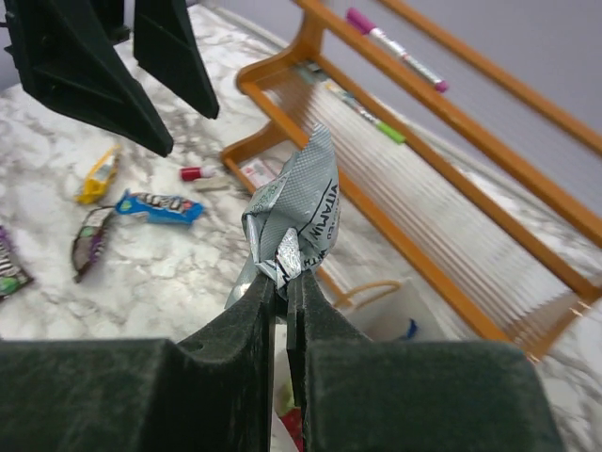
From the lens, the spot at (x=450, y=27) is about 60.4 centimetres away.
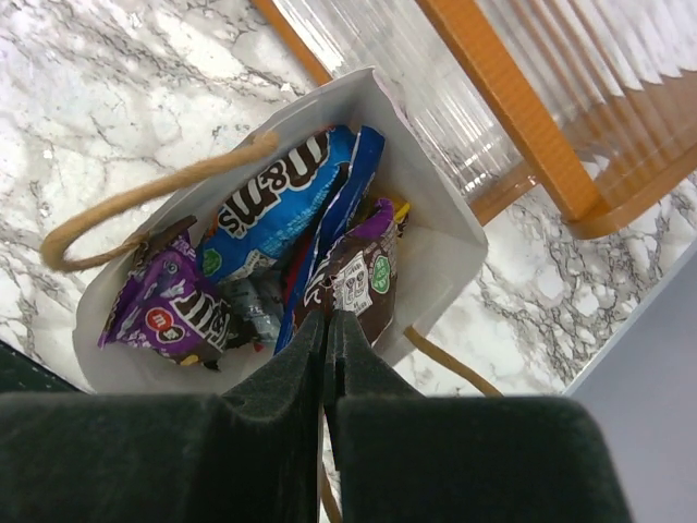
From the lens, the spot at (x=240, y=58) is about 33.4 centimetres away.
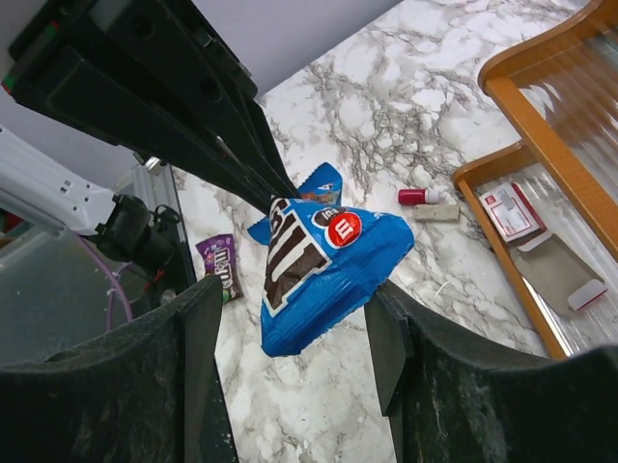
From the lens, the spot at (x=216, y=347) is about 51.8 centimetres away.
